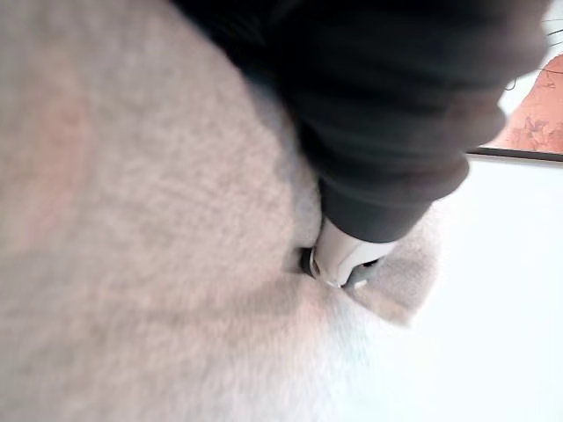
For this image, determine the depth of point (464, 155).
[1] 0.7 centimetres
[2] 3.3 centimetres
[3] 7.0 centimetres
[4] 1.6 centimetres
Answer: 3
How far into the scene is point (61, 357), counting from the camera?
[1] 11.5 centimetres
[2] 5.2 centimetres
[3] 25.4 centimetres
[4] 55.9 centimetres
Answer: 2
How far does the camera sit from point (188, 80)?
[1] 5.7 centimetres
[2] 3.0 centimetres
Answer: 1
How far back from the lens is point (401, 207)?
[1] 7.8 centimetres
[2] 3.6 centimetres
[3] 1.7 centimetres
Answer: 1
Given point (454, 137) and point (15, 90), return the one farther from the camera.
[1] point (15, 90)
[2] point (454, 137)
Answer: 2
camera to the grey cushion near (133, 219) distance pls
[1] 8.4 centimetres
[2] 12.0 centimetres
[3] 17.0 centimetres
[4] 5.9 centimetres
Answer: 4
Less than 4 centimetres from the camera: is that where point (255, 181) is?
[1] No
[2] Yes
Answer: 1
